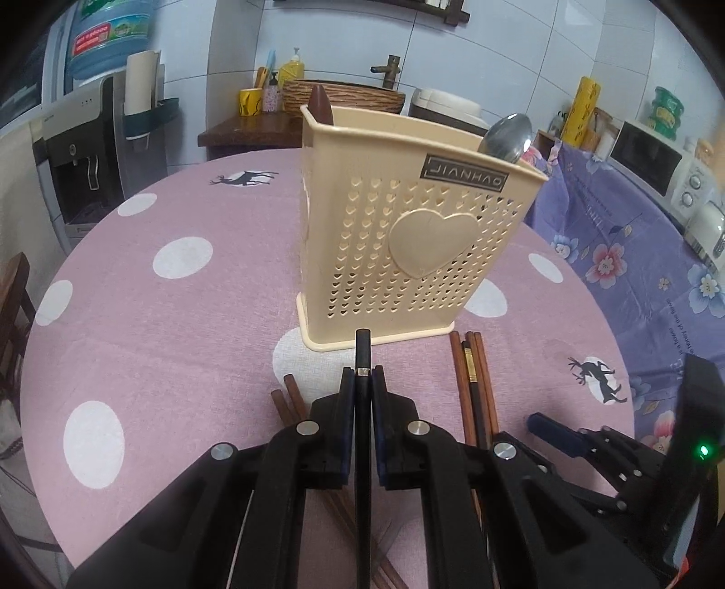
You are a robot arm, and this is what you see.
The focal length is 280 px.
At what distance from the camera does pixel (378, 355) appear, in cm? Somewhere near 21.0 centimetres.
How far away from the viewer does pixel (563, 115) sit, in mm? Its depth is about 792 millimetres.
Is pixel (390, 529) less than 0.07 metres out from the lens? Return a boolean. False
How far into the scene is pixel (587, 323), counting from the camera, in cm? 29.7 centimetres.
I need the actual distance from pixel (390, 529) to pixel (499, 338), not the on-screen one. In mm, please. Estimated: 196 millimetres.
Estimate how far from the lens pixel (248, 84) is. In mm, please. Its depth is about 745 millimetres.
